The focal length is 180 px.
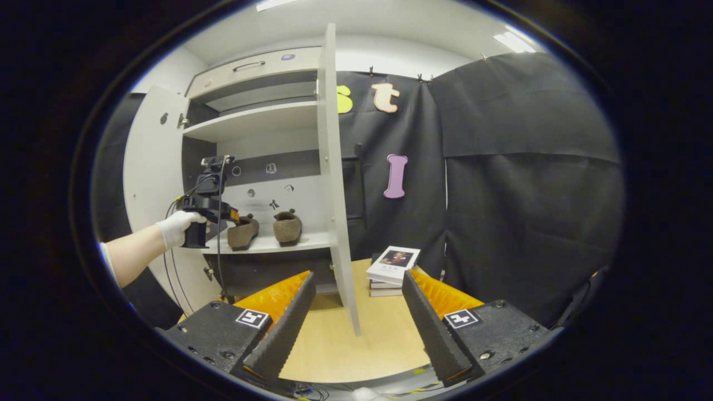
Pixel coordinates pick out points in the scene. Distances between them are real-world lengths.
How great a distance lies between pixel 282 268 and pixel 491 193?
1122 mm

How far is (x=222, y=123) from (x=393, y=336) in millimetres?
935

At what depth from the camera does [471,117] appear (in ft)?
2.555

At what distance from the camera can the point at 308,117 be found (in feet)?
1.736

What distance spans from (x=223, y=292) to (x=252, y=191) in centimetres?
49.6

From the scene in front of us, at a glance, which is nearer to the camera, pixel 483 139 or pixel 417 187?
pixel 483 139

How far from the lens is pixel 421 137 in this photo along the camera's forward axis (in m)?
1.043

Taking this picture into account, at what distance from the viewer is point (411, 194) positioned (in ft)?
3.605

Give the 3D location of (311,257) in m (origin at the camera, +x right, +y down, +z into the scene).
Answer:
(-0.208, 0.266, 0.743)

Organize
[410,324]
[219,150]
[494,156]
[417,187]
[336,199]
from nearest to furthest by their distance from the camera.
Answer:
[336,199]
[410,324]
[219,150]
[494,156]
[417,187]

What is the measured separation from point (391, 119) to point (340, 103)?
13.60 inches

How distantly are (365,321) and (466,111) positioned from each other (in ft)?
4.302

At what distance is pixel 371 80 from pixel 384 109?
0.291 metres

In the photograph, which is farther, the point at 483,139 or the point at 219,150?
the point at 483,139

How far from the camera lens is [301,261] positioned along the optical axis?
0.710m

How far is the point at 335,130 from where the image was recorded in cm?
21.2

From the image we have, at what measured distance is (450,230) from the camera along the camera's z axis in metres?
1.144

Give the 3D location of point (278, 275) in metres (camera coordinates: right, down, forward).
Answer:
(-0.311, 0.315, 0.602)

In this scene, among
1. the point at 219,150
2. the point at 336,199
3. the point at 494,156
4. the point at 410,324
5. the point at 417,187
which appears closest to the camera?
the point at 336,199

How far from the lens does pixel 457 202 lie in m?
1.054

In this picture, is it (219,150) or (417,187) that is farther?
(417,187)

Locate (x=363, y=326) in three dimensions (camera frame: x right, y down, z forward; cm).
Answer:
(1.9, 47.2, 47.8)

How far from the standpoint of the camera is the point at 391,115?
100.2cm
